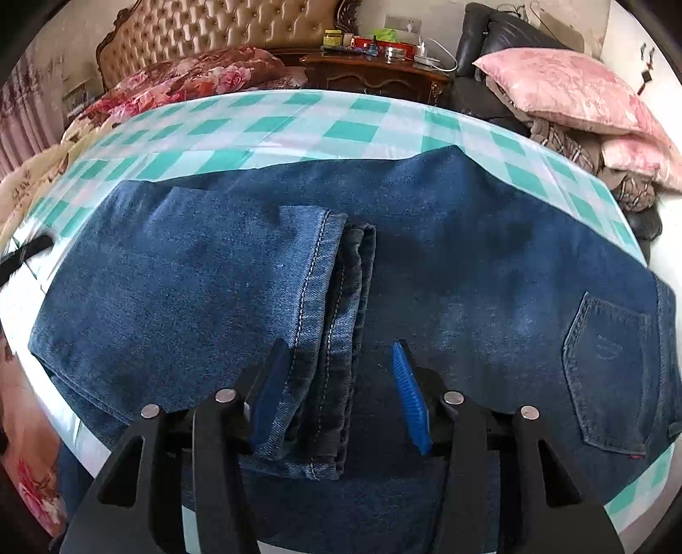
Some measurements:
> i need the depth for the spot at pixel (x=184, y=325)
Approximately 0.133 m.
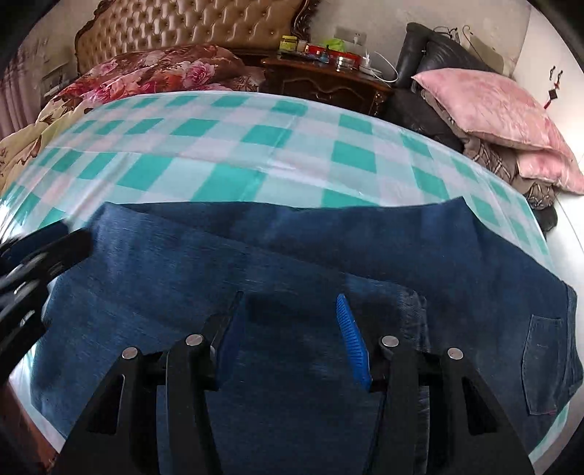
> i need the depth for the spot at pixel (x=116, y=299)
Approximately 0.103 m.
